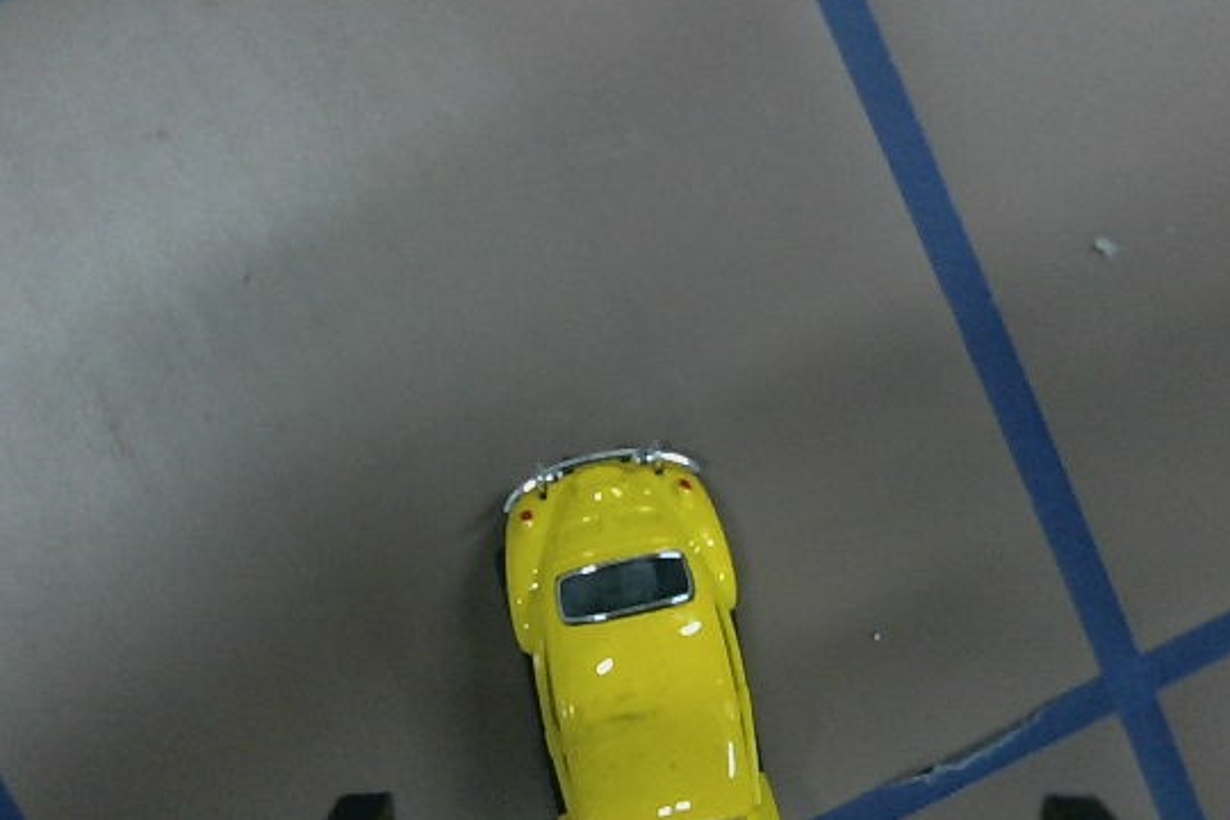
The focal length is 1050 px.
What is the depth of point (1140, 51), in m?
0.20
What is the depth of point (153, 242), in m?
0.20
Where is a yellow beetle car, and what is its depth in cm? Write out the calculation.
Pixel: (616, 554)
Opposite edges: (543, 723), (745, 683)
Size in pixels = √((745 − 543)² + (723 − 683)²) = 206 px
Physical size ≈ 3.9 cm
Distance from the camera = focal length × physical size ÷ size in pixels = 1050 × 3.9 ÷ 206 = 19.9 cm
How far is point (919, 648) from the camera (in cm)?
21.6
